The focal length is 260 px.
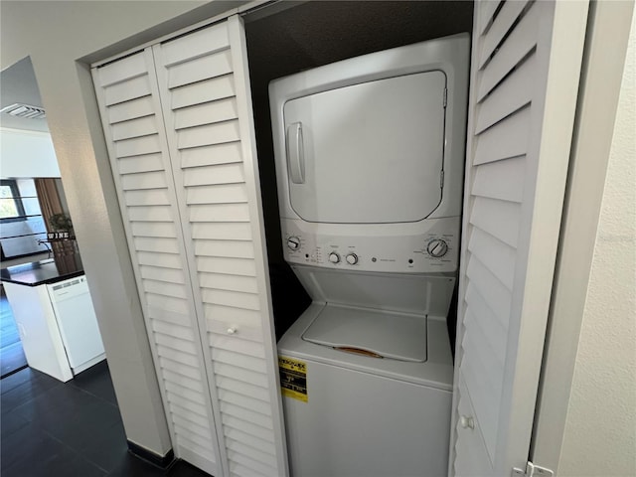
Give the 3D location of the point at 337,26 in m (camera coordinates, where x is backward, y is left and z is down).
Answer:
(-1.18, -0.09, -0.95)

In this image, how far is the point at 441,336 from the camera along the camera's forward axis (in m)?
1.14

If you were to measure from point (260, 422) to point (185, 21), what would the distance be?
1.62 metres

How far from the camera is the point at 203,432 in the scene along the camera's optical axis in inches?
56.1

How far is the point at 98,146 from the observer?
117 cm

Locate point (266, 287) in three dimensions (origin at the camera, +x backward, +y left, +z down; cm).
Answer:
(-104, 20, 19)

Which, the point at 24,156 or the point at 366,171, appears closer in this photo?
the point at 366,171

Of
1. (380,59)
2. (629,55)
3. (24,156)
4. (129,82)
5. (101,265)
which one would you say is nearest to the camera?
(629,55)

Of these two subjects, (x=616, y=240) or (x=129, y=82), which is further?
(x=129, y=82)

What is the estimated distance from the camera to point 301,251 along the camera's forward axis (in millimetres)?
1170

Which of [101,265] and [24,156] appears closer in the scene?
[101,265]

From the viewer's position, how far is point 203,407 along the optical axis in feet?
4.50

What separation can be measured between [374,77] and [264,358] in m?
1.16

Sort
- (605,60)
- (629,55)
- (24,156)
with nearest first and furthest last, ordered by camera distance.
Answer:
(605,60), (629,55), (24,156)

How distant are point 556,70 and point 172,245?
4.26ft

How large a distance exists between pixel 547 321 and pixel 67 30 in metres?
1.79

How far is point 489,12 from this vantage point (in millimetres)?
538

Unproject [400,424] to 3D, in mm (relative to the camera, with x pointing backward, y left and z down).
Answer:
(-986, -309, 695)

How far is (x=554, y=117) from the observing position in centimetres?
35

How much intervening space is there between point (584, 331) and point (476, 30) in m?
0.69

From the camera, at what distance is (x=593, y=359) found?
1.68 ft

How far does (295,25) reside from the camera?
45.8 inches

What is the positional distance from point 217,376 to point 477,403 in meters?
1.11
